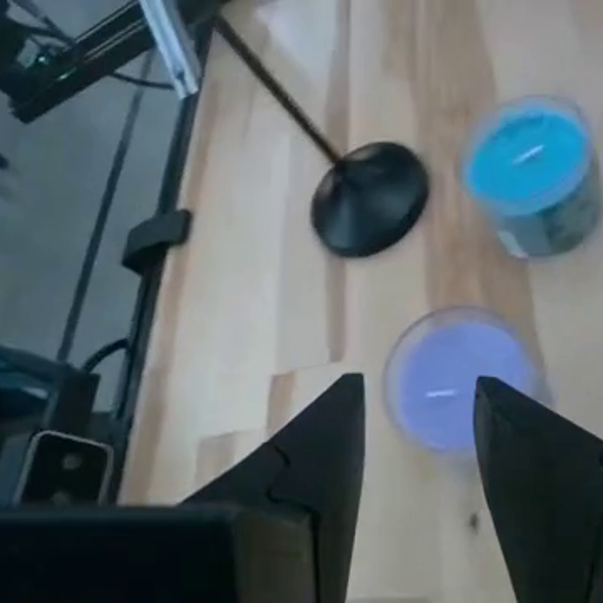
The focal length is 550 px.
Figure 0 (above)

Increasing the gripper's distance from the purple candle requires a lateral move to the left.
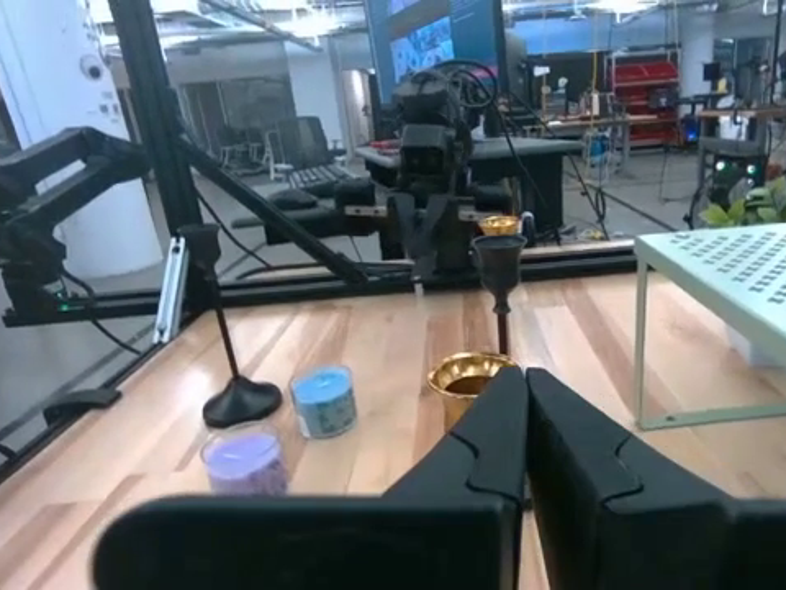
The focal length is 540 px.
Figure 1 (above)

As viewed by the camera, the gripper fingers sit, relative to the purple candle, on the right.
